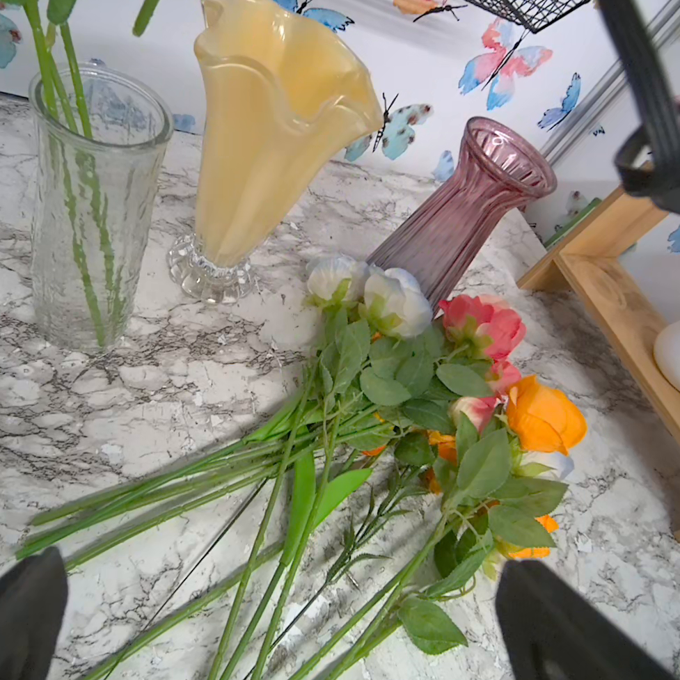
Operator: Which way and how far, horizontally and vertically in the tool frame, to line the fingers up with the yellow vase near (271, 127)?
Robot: 0.2 inches to the left; 2.0 inches up
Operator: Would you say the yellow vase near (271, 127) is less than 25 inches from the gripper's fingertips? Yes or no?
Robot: yes
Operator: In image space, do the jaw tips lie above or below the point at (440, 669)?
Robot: above
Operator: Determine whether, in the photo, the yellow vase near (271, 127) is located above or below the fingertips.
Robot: above
